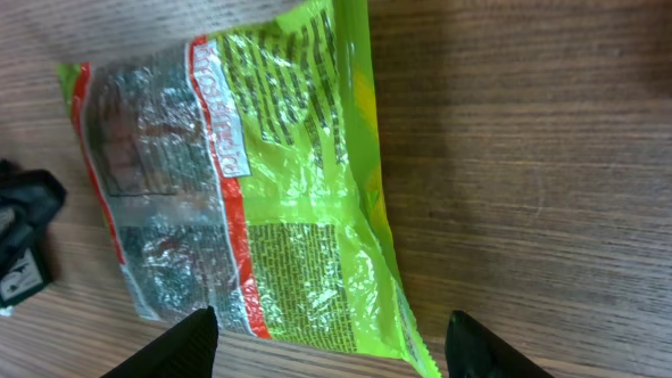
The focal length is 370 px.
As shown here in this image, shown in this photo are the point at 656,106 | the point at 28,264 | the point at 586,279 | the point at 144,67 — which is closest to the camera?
the point at 656,106

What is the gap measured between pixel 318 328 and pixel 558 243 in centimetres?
9.4

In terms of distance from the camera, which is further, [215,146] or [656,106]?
[215,146]

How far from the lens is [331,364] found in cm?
18.3

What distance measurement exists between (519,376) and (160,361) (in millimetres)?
62

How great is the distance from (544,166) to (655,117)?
0.099ft

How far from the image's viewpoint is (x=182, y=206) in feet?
0.518

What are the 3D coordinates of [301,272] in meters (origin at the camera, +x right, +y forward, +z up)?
(-0.013, 0.143, -0.032)

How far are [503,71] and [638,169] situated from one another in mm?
49

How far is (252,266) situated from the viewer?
152 millimetres

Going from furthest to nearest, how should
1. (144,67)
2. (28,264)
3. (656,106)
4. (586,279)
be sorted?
1. (28,264)
2. (144,67)
3. (586,279)
4. (656,106)

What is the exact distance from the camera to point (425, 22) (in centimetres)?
11.7

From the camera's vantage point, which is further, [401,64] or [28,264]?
[28,264]

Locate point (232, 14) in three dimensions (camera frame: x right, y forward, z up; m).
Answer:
(-0.040, 0.140, 0.067)

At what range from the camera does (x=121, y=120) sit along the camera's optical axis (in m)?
0.157

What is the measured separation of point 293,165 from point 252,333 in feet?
0.274

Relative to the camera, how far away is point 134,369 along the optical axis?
0.062 meters

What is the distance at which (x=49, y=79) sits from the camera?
0.190 m

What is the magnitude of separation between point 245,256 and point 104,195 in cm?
8.2

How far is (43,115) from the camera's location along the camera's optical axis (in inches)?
7.94

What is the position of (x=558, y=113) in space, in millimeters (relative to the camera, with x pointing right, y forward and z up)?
(67, 112, 23)

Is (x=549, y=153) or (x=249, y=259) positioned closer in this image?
(x=549, y=153)

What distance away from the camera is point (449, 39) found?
4.57 inches
